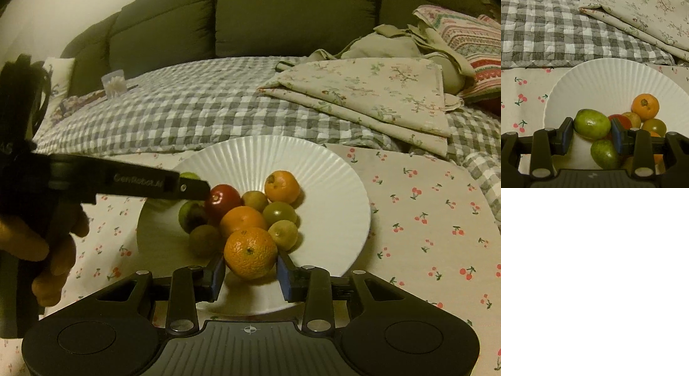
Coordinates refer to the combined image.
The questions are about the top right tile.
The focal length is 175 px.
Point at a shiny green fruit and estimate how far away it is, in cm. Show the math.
Location: (591, 123)
Edge pixels: (586, 138), (597, 110)
Apparent size = √((597 - 586)² + (138 - 110)²) = 30 px
True size ≈ 2.8 cm
Depth = focal length × true size / apparent size = 175 × 2.8 / 30 = 16.3 cm
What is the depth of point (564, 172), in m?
0.061
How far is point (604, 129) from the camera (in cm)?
15.4
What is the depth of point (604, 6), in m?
0.289
